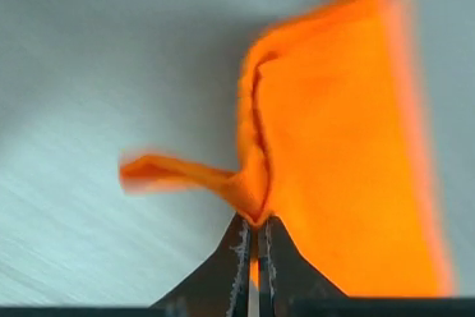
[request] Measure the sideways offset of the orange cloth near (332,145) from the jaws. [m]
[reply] Something like 0.049 metres right.
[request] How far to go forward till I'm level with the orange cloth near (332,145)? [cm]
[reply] Looks like 15.0 centimetres.
